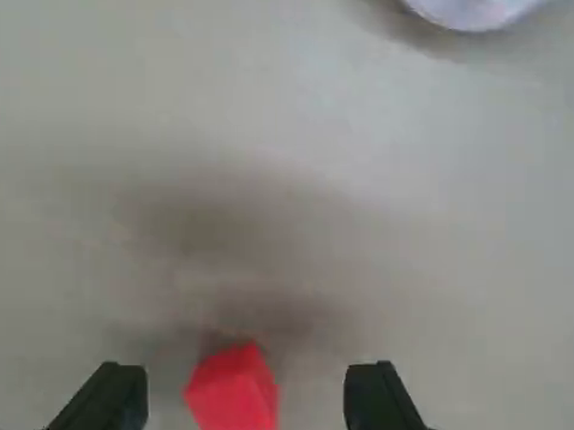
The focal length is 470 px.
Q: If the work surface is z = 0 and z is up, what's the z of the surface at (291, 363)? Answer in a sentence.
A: Relative to the work surface, the height of the surface at (291, 363) is 0 millimeters.
